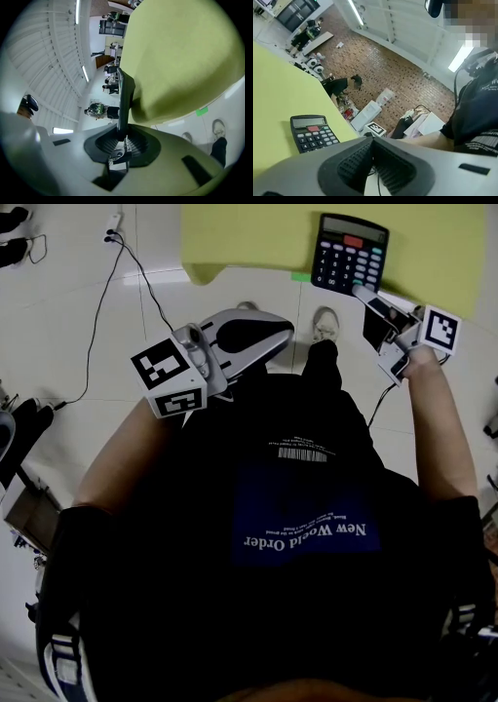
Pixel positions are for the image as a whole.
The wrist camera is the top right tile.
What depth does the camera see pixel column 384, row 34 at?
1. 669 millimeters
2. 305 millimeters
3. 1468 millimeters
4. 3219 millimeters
4
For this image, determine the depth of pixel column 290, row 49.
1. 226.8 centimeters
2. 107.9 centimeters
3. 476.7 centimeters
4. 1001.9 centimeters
1
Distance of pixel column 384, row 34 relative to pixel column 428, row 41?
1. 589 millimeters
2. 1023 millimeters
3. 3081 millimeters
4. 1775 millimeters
4
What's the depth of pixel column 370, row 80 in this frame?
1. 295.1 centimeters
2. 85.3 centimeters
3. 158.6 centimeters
1
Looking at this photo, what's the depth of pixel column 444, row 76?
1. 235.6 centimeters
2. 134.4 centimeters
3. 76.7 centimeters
1
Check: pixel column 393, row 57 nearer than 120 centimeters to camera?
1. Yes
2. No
2
